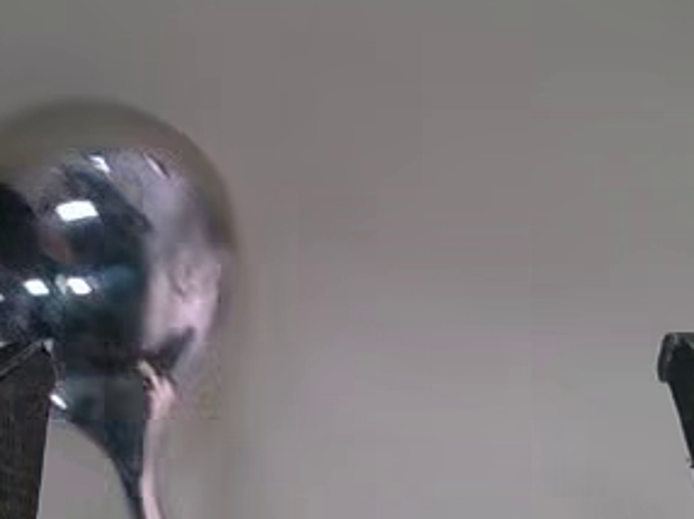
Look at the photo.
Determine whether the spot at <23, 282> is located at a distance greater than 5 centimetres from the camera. Yes.
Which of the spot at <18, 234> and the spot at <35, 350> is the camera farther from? spot at <18, 234>
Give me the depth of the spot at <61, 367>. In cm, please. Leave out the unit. 11.9
